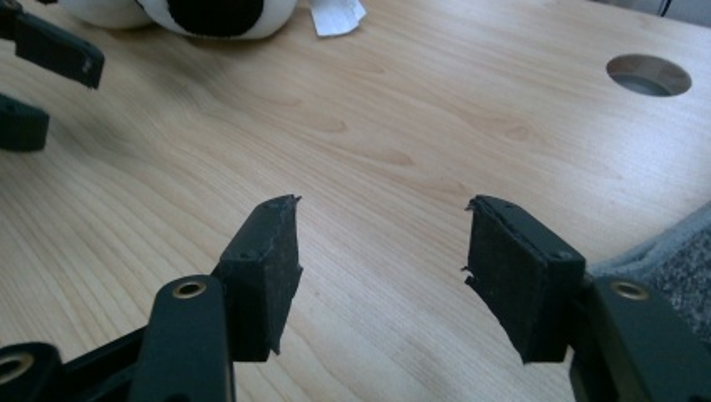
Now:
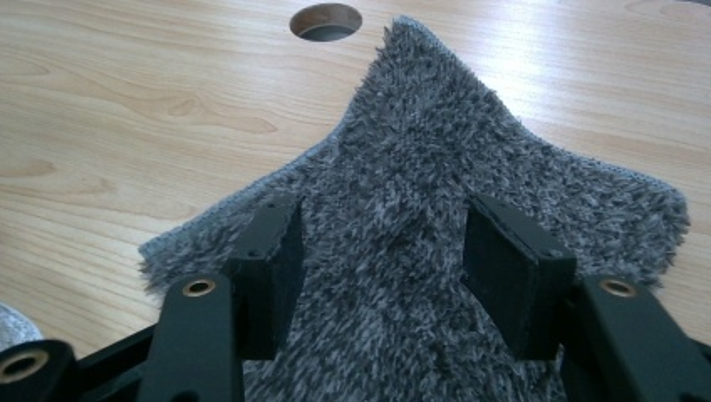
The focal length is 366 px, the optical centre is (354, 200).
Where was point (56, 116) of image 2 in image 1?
[401, 114]
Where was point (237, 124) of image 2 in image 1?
[577, 162]
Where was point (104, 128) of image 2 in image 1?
[447, 135]
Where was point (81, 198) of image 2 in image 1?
[444, 196]
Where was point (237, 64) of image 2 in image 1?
[561, 101]
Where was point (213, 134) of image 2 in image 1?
[556, 167]
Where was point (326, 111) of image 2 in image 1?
[672, 171]
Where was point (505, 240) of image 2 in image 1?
on the gripper
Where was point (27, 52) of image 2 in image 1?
[361, 51]
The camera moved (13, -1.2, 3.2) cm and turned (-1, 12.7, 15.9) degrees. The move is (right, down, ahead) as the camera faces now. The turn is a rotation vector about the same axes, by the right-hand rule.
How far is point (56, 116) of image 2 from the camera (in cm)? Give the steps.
In image 1: (401, 114)
Lens distortion: small
Corrected for the turn = (401, 114) rotated by (1, -12.7, -15.9) degrees = (294, 109)
Shift in x = 294 - 56 = 238 px
Pixels from centre = 294 - 354 = -60 px
Depth = (focal length * move right - pixels from centre * move ahead) / shift = (366 * 13 - (-60) * 3.2) / 238 = (4758 - (-192)) / 238 = 4950 / 238 = 20.8 cm
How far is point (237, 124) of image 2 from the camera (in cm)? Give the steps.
In image 1: (577, 162)
Lens distortion: small
Corrected for the turn = (577, 162) rotated by (1, -12.7, -15.9) degrees = (462, 116)
Shift in x = 462 - 237 = 225 px
Pixels from centre = 462 - 354 = 108 px
Depth = (focal length * move right - pixels from centre * move ahead) / shift = (366 * 13 - 108 * 3.2) / 225 = (4758 - 345.6) / 225 = 4412.4 / 225 = 19.6 cm
